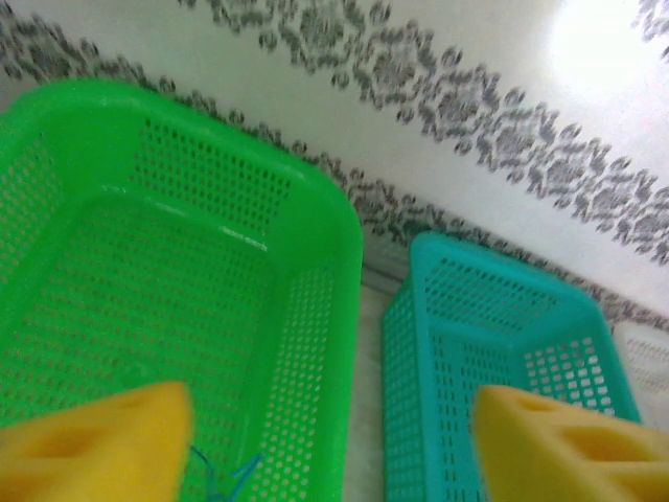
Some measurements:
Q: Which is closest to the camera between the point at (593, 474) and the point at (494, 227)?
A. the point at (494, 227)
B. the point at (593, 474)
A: B. the point at (593, 474)
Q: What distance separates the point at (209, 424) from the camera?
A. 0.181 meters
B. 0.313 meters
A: B. 0.313 meters
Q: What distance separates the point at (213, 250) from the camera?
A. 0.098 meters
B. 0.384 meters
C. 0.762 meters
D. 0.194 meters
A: B. 0.384 meters
